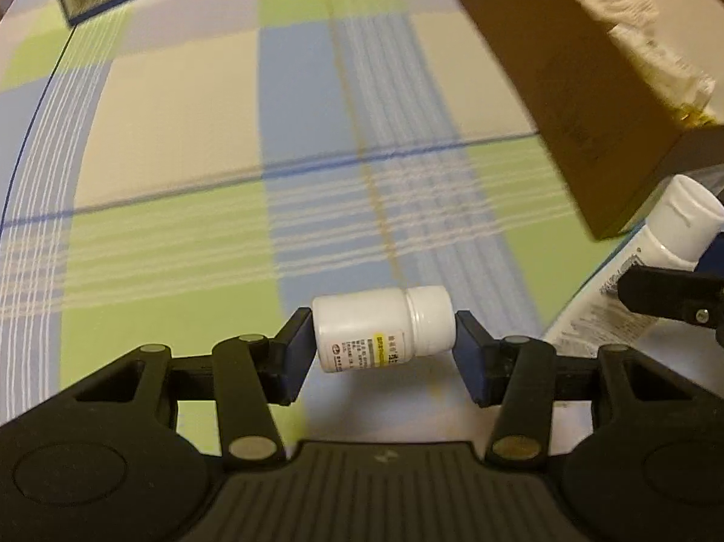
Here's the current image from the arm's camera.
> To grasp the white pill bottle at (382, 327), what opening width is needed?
1.0 inches.
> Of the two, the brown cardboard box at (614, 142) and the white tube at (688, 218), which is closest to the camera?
The white tube.
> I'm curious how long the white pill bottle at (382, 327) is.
1.8 inches.
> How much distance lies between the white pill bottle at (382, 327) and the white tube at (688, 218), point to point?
4.6 inches.
